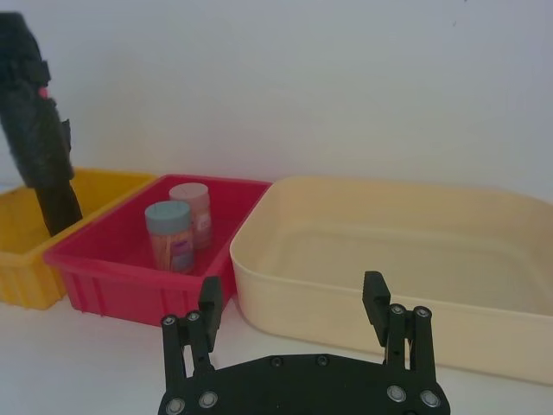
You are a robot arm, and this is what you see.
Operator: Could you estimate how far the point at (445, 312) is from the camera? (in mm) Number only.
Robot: 252
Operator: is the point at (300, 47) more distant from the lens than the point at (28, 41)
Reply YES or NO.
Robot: YES
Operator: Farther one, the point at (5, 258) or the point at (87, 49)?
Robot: point at (87, 49)
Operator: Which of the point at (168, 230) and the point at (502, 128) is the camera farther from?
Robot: point at (502, 128)
